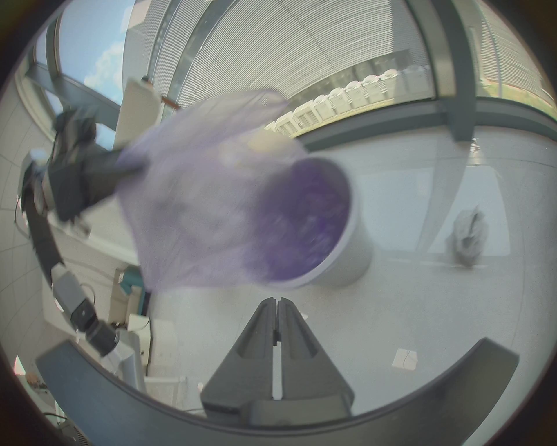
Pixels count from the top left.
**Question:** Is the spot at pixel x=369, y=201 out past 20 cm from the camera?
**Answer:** Yes.

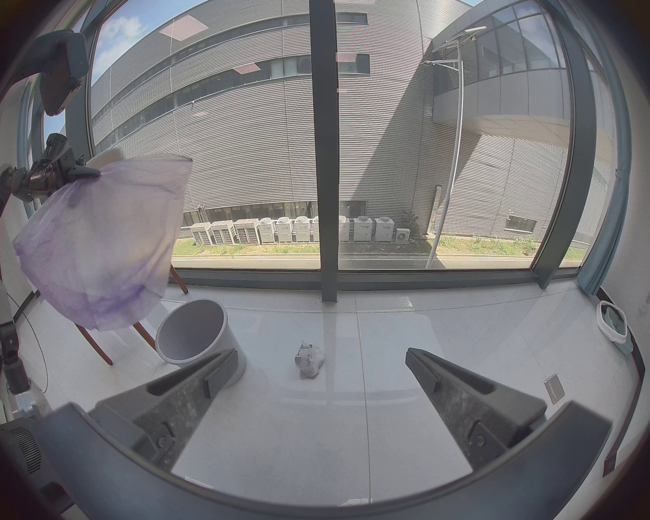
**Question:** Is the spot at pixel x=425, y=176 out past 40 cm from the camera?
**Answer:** Yes.

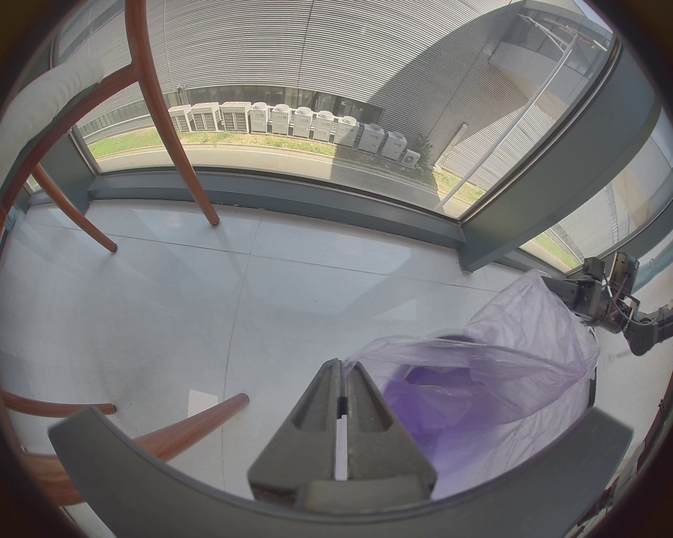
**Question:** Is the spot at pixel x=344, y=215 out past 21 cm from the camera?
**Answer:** Yes.

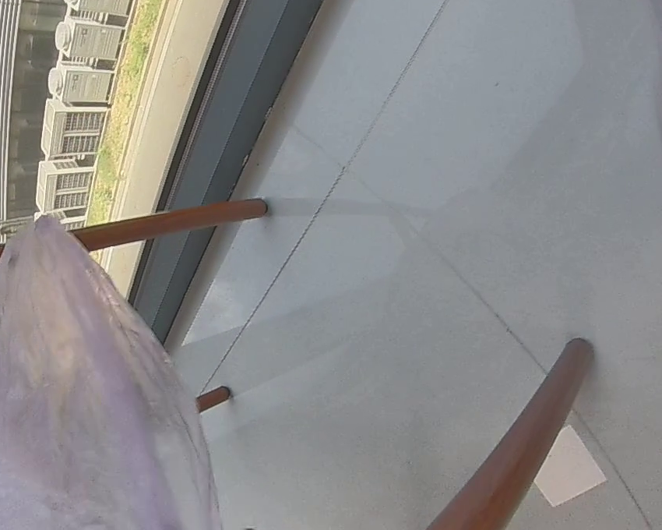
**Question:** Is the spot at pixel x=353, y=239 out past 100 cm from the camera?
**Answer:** No.

